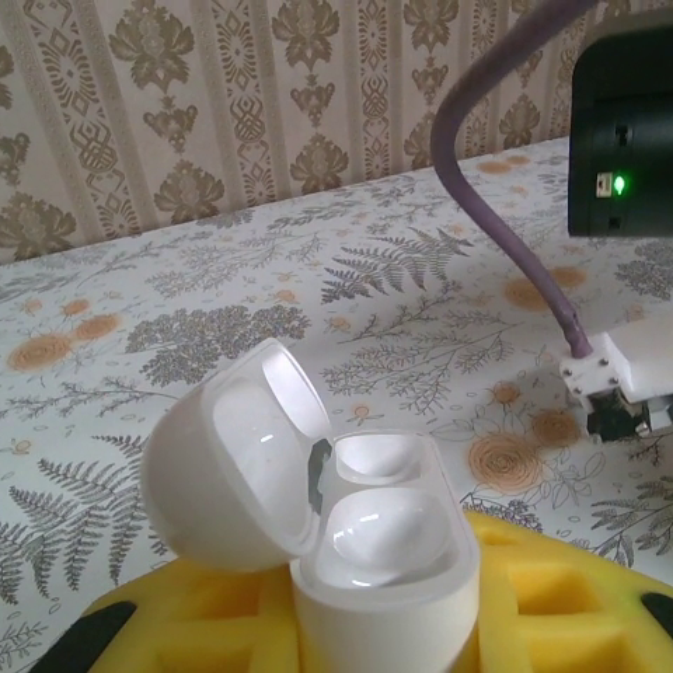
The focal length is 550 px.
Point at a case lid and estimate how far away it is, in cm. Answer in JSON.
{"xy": [209, 473], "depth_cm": 5.2}
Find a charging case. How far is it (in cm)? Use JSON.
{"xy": [253, 487], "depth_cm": 5.5}
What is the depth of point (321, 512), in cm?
7.0
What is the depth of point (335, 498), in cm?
7.4
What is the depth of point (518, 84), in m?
0.67
